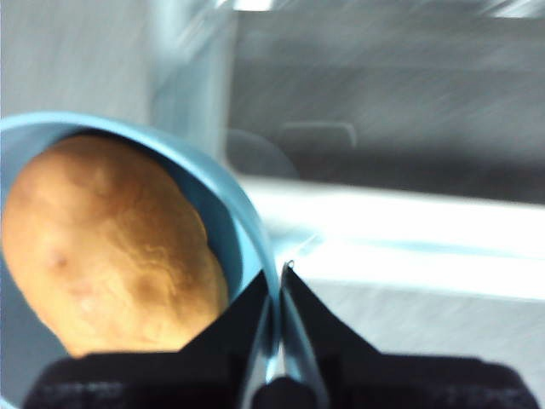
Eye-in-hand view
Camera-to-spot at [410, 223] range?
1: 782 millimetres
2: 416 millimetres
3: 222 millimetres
3
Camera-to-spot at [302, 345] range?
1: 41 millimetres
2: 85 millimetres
2
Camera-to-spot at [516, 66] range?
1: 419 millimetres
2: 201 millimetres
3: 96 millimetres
2
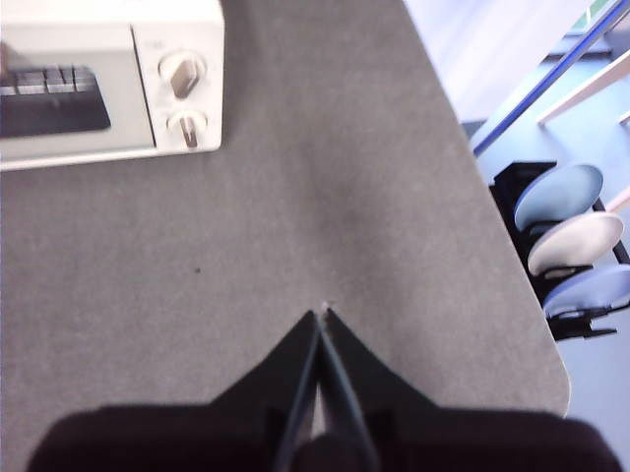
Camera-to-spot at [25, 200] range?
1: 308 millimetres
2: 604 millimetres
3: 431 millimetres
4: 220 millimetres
3
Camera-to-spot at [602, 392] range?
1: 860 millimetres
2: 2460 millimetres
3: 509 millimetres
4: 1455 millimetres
4
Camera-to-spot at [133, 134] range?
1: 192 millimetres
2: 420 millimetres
2
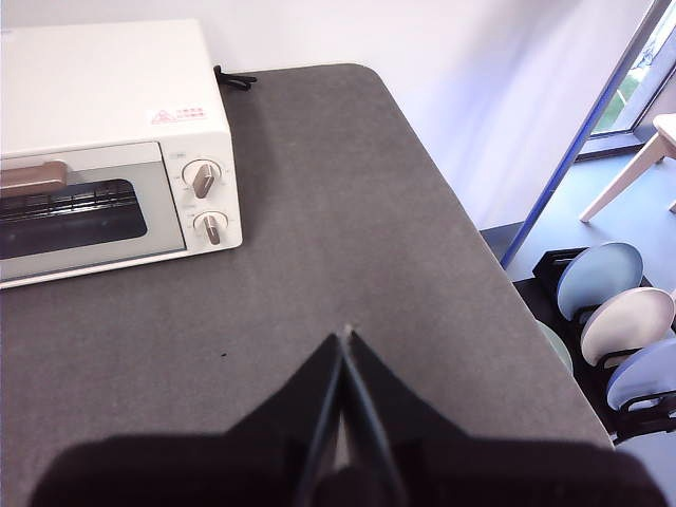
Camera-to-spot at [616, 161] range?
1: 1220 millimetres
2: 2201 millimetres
2
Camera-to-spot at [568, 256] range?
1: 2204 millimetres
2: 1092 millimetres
2
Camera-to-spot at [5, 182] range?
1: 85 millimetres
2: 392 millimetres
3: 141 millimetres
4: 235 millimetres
2
